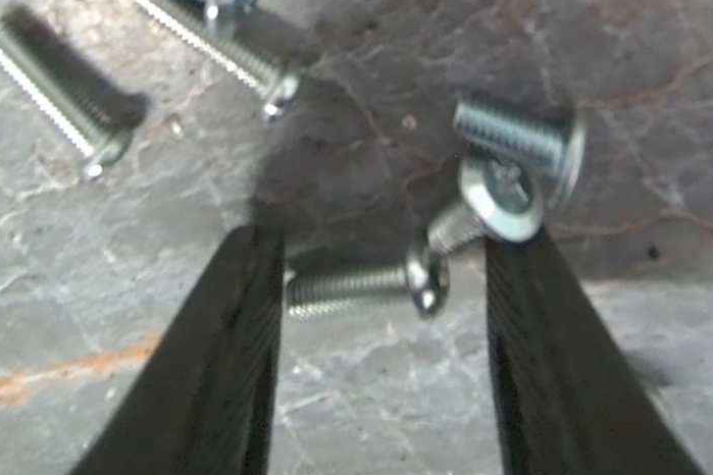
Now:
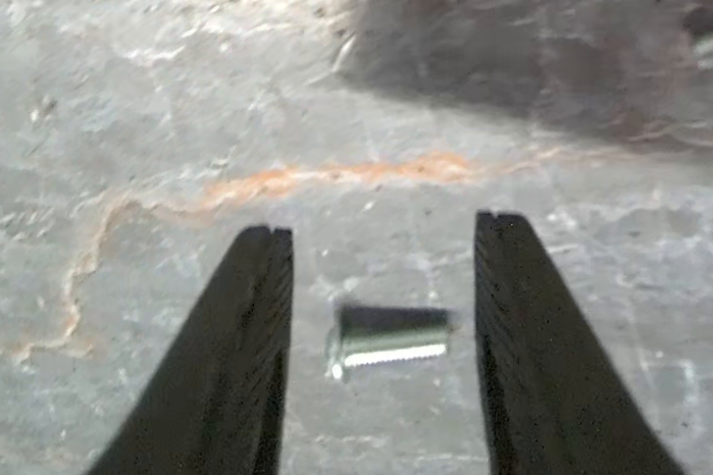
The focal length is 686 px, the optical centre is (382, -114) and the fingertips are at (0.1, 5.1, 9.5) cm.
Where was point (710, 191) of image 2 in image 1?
[442, 316]
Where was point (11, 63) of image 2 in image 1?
out of view
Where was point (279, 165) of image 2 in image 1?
[4, 373]
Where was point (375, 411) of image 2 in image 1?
out of view
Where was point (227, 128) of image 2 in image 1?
out of view
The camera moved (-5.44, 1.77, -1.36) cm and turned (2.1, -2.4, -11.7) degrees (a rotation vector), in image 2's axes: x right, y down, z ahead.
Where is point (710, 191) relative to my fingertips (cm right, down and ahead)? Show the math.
Match in image 1: (442, 316)
Lens distortion: small
Without the rotation = (442, 316) rotated by (-2.1, 2.4, 11.7) degrees = (379, 359)
Shift in x = 379 - 710 = -331 px
Pixels from centre = 379 - 382 = -3 px
Depth = (focal length * move right - pixels from centre * move ahead) / shift = (686 * (-5.44) - (-3) * (-1.36)) / (-331) = (-3731.84 - 4.08) / (-331) = -3735.92 / (-331) = 11.3 cm
Right of the camera ≈ 5.4 cm
Down from the camera ≈ 4.7 cm
Offset = (right, down, depth) - fingertips = (5.4, 4.7, 11.3) - (0.1, 5.1, 9.5) = (5.3, -0.4, 1.8) cm
Between the fingers? no
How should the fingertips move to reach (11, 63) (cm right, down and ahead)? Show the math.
Match in image 1: out of view, so can't triangulate
Depth by eye ≈ 13.5 cm
Right of the camera ≈ -7.3 cm
Down from the camera ≈ 3.3 cm
Offset = (right, down, depth) - fingertips = (-7.3, 3.3, 13.5) - (0.1, 5.1, 9.5) = (-7.4, -1.8, 4.0) cm
Between the fingers? no
